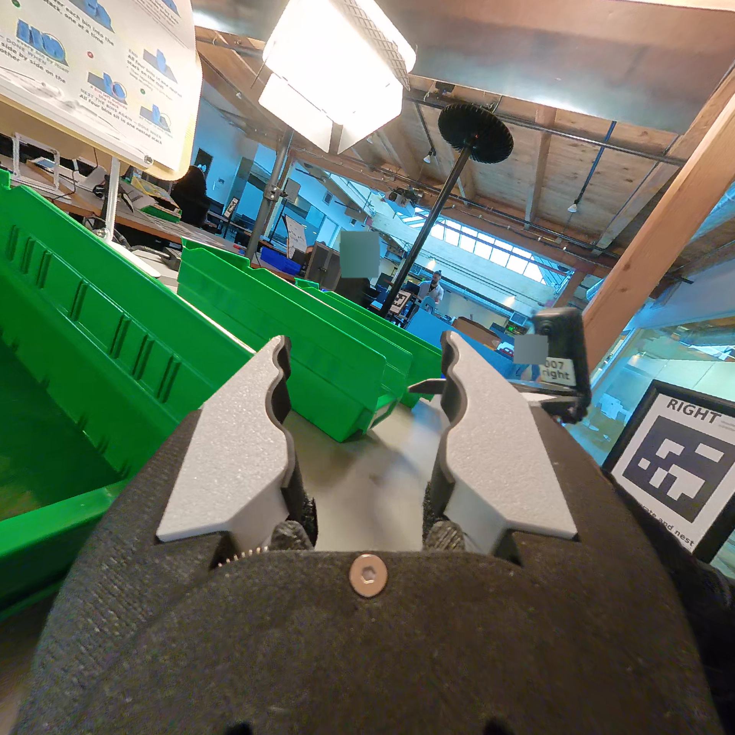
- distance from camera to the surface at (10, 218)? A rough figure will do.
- 9 inches from the camera.
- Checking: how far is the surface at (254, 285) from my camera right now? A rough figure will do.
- About 12 inches.
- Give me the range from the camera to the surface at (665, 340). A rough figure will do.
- I'd say 172 inches.
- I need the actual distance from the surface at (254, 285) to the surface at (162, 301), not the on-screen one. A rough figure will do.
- roughly 6 inches
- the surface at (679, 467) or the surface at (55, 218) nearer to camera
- The surface at (55, 218) is in front.
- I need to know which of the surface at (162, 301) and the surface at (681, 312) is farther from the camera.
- The surface at (681, 312) is further.
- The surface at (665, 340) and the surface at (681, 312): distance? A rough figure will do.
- Around 17 inches.
